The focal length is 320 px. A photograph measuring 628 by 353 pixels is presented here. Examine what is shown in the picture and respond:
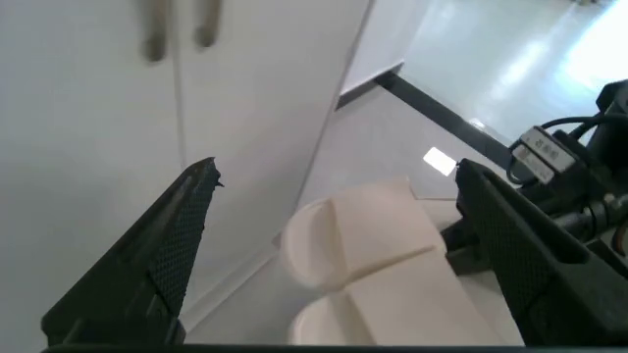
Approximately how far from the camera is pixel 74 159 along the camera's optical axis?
9.09 inches

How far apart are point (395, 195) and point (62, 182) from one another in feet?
0.90

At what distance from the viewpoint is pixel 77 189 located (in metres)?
0.24

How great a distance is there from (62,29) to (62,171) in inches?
3.84

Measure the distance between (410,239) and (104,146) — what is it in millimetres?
260

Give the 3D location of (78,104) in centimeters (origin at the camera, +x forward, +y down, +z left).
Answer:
(21.6, -5.3, 16.0)

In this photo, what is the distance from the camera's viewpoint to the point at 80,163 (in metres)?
0.24

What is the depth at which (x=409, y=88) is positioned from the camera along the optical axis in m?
1.71

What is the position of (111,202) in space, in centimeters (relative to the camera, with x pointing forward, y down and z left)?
(27.9, 1.8, 17.7)

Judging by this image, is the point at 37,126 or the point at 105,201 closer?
the point at 37,126

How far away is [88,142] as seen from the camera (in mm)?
235

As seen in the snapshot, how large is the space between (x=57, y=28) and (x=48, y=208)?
0.13 m

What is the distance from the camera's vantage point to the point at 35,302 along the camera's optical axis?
276 mm

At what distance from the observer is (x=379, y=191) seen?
314mm

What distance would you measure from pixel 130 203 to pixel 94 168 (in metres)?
0.06

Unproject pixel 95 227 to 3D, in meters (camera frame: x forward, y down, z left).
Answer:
(0.280, 0.041, 0.192)

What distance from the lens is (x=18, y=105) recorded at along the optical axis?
188 millimetres

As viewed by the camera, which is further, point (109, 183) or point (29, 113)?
point (109, 183)

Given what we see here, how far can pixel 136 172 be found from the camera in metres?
0.29

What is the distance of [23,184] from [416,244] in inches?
11.50
